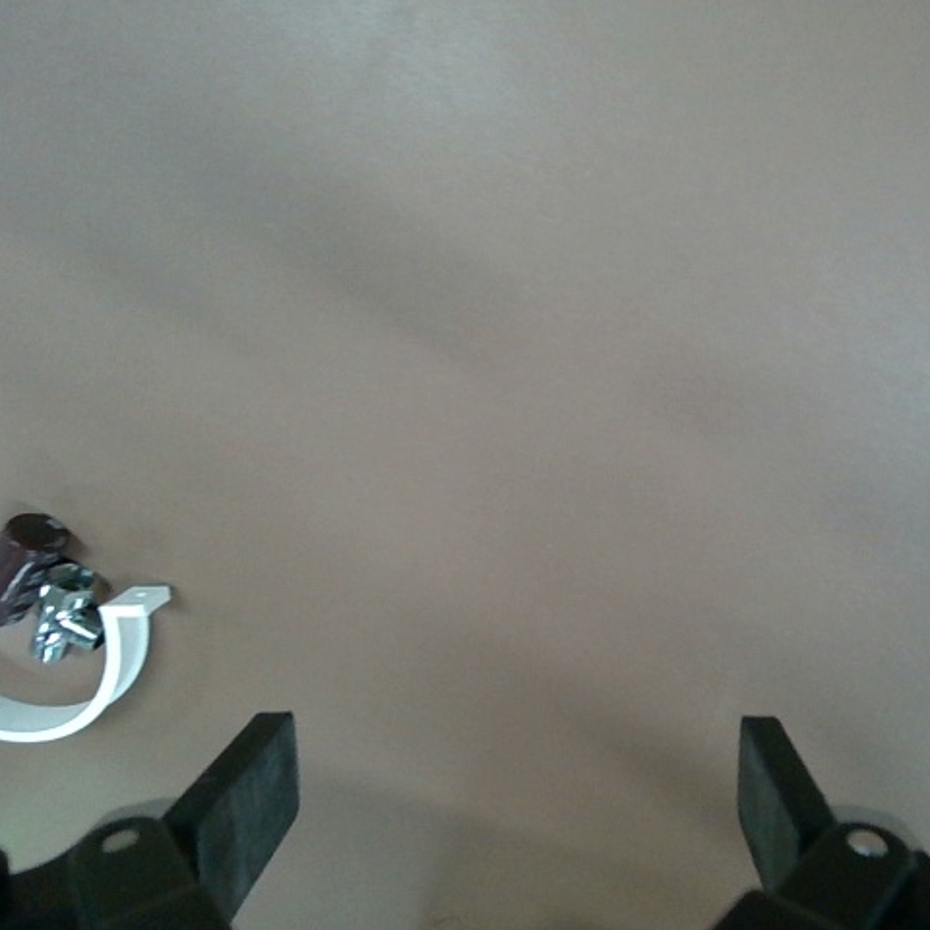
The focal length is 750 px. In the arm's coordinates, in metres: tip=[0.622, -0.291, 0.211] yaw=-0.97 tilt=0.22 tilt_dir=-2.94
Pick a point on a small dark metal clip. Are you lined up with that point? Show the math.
Small dark metal clip: at (26, 572)
Spot straight below the gripper: (580, 472)
Offset right in the image ≈ -0.295 m
Offset up in the image ≈ -0.051 m
Image right, in the arm's axes = (cos(yaw), sin(yaw)) = (cos(-0.97), sin(-0.97)) = (0.565, -0.825)
Image up, in the arm's axes = (-sin(yaw), cos(yaw)) = (0.825, 0.565)
Move = offset right × image right + offset up × image up = -0.295 × (0.565, -0.825) + (-0.051) × (0.825, 0.565) = (-0.209, 0.215) m
New position = tip + move = (0.622, -0.291) + (-0.209, 0.215) = (0.413, -0.076) m
Distance to move = √((-0.209)² + 0.215²) = 0.300 m
Lined up (within 0.02 m)? 0.300 ≥ 0.02, so no
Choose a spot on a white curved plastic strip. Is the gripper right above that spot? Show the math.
White curved plastic strip: at (66, 719)
Spot straight below the gripper: (580, 472)
Offset right in the image ≈ -0.304 m
Offset up in the image ≈ -0.150 m
Image right, in the arm's axes = (cos(yaw), sin(yaw)) = (cos(-0.97), sin(-0.97)) = (0.565, -0.825)
Image up, in the arm's axes = (-sin(yaw), cos(yaw)) = (0.825, 0.565)
Move = offset right × image right + offset up × image up = -0.304 × (0.565, -0.825) + (-0.150) × (0.825, 0.565) = (-0.296, 0.166) m
New position = tip + move = (0.622, -0.291) + (-0.296, 0.166) = (0.326, -0.125) m
Distance to move = √((-0.296)² + 0.166²) = 0.339 m
Lined up (within 0.02 m)? 0.339 ≥ 0.02, so no
